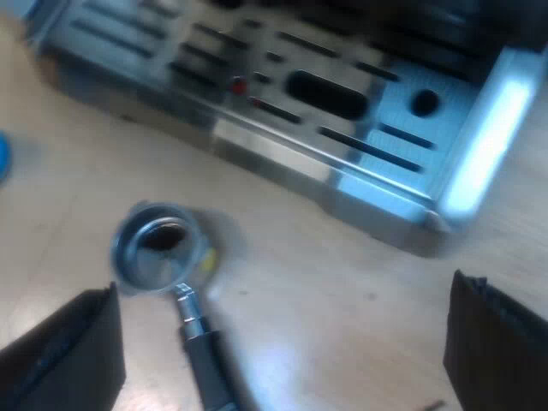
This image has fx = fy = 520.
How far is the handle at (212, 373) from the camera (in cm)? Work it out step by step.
Physical size ~ 1.7 cm
Edge pixels: (195, 378), (222, 371)
Size in the image = sqrt((222 - 195)**2 + (378 - 371)**2) = 28 px
Depth = focal length * physical size / size in the image = 520 * 1.7 / 28 = 31.6 cm
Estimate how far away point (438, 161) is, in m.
0.303
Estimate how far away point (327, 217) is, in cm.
36.6
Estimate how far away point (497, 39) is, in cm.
31.1
